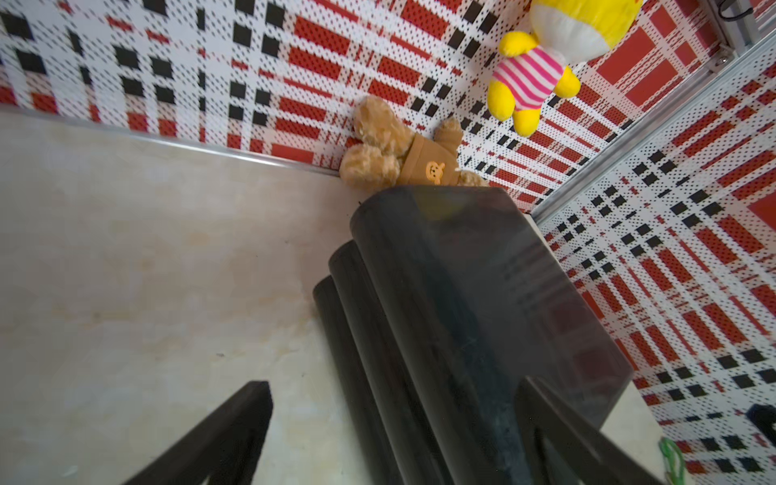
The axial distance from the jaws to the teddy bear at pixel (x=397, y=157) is 15.7 in.
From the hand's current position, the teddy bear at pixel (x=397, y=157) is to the right.
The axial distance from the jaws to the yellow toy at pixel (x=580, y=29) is 11.9 in.
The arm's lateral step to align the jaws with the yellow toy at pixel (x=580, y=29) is 8.3 in to the right.
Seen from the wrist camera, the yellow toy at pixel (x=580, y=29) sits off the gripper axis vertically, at 5.8 in up.
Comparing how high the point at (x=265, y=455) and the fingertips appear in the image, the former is lower.
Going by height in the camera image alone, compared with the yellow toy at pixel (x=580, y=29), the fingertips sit lower.
